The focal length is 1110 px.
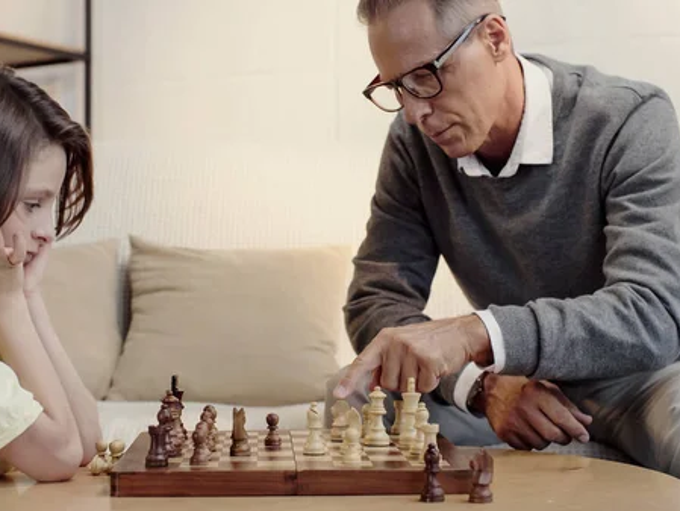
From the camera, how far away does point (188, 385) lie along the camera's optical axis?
251cm

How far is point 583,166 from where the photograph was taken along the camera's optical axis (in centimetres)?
196

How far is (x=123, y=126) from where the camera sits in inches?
143

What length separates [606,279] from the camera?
186 centimetres

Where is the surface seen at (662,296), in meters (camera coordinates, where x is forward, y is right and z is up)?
(1.73, 0.50, -0.06)

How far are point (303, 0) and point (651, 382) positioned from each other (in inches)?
78.0

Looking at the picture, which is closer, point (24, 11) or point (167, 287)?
point (167, 287)

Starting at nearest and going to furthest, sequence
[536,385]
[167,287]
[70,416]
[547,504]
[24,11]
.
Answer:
[547,504] → [70,416] → [536,385] → [167,287] → [24,11]

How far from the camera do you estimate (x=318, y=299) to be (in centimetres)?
262

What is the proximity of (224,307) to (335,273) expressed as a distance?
282 mm

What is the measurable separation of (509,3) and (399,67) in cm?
135

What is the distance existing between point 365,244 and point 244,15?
59.0 inches

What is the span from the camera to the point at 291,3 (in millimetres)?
3418

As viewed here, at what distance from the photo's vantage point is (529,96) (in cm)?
201

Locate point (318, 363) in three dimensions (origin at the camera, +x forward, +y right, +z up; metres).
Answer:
(2.53, -0.05, -0.25)

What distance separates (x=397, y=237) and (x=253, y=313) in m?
0.53

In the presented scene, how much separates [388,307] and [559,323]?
48cm

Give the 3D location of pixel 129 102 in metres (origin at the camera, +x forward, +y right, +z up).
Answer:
(3.64, -0.69, 0.50)

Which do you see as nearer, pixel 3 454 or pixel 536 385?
pixel 3 454

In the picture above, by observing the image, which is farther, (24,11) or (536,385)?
(24,11)

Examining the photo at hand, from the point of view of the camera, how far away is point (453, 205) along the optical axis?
209 centimetres

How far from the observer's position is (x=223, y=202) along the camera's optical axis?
2.87m

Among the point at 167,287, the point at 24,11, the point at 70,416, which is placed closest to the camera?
the point at 70,416
